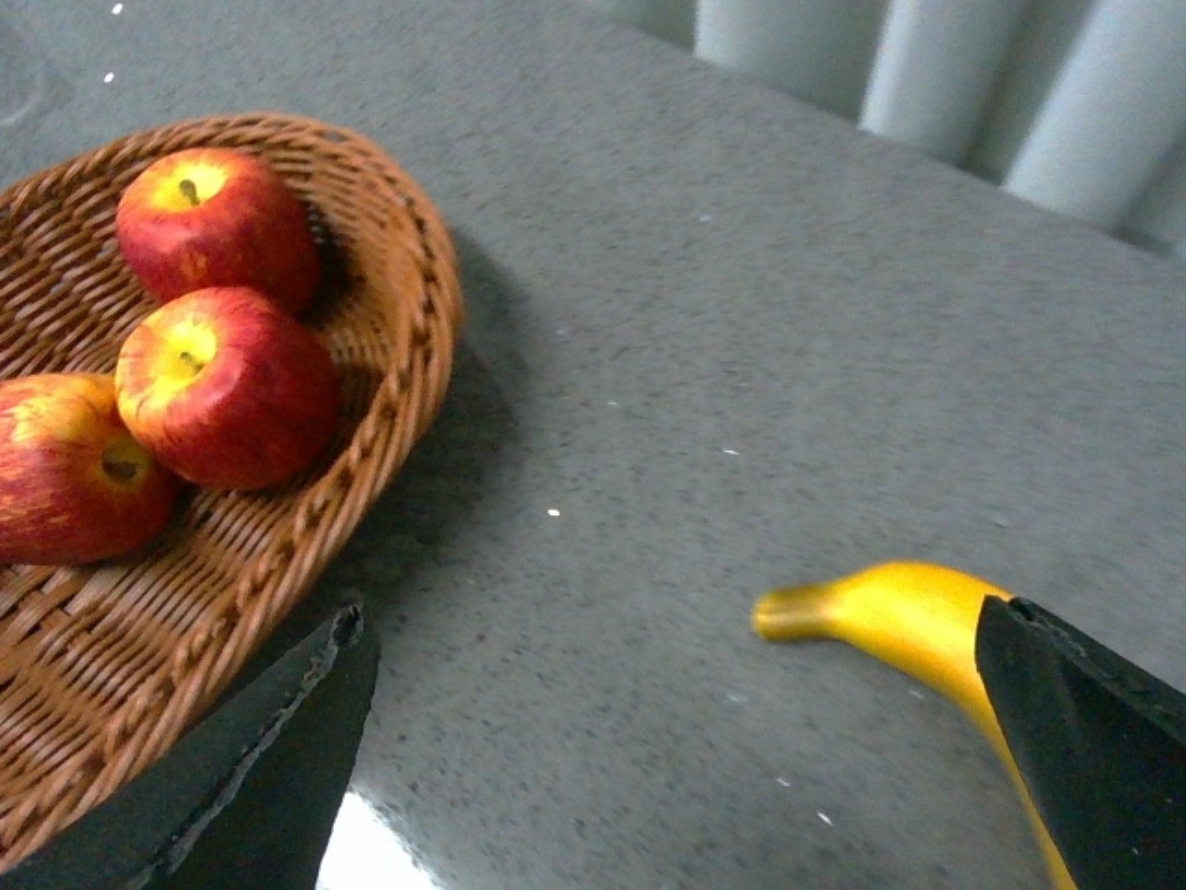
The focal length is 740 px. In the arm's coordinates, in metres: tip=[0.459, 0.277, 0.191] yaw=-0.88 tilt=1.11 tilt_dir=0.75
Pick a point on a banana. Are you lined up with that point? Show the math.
Banana: pixel (912, 612)
Where the gripper would land, going straight down: (669, 803)
Offset right in the picture ≈ 0.077 m
Offset up in the picture ≈ 0.048 m
Picture right, in the arm's axes = (cos(yaw), sin(yaw)) = (cos(-0.88), sin(-0.88)) = (0.637, -0.771)
Picture up, in the arm's axes = (-sin(yaw), cos(yaw)) = (0.771, 0.637)
Move = offset right · picture right + offset up · picture up = 0.077 · (0.637, -0.771) + 0.048 · (0.771, 0.637) = (0.086, -0.029) m
New position = tip + move = (0.459, 0.277) + (0.086, -0.029) = (0.545, 0.248) m
Length of the move = √(0.086² + (-0.029)²) = 0.091 m
Lined up (within 0.02 m)? 0.091 ≥ 0.02, so no
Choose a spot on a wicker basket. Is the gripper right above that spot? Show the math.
Wicker basket: pixel (117, 648)
Where the gripper would land, going straight down: (669, 803)
Offset right in the picture ≈ -0.199 m
Offset up in the picture ≈ 0.050 m
Picture right, in the arm's axes = (cos(yaw), sin(yaw)) = (cos(-0.88), sin(-0.88)) = (0.637, -0.771)
Picture up, in the arm's axes = (-sin(yaw), cos(yaw)) = (0.771, 0.637)
Move = offset right · picture right + offset up · picture up = -0.199 · (0.637, -0.771) + 0.050 · (0.771, 0.637) = (-0.088, 0.185) m
New position = tip + move = (0.459, 0.277) + (-0.088, 0.185) = (0.371, 0.462) m
Length of the move = √((-0.088)² + 0.185²) = 0.205 m
Lined up (within 0.02 m)? 0.205 ≥ 0.02, so no
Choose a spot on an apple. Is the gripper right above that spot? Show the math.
Apple: pixel (208, 217)
Where the gripper would land, going straight down: (669, 803)
Offset right in the picture ≈ -0.167 m
Offset up in the picture ≈ 0.192 m
Picture right, in the arm's axes = (cos(yaw), sin(yaw)) = (cos(-0.88), sin(-0.88)) = (0.637, -0.771)
Picture up, in the arm's axes = (-sin(yaw), cos(yaw)) = (0.771, 0.637)
Move = offset right · picture right + offset up · picture up = -0.167 · (0.637, -0.771) + 0.192 · (0.771, 0.637) = (0.042, 0.251) m
New position = tip + move = (0.459, 0.277) + (0.042, 0.251) = (0.501, 0.528) m
Length of the move = √(0.042² + 0.251²) = 0.254 m
Lined up (within 0.02 m)? 0.254 ≥ 0.02, so no
